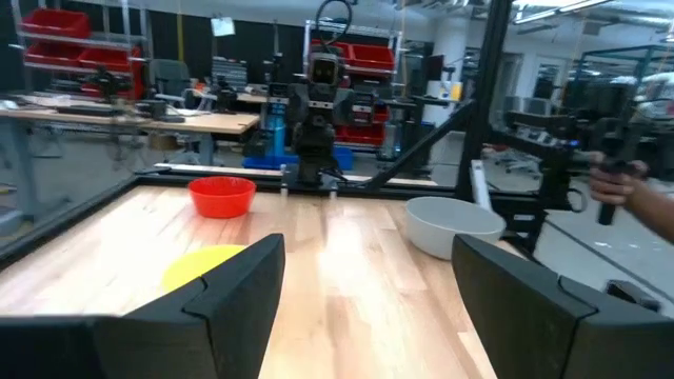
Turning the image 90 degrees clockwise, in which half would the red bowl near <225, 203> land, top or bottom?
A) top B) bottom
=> A
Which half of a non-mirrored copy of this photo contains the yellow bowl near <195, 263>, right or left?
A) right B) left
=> B
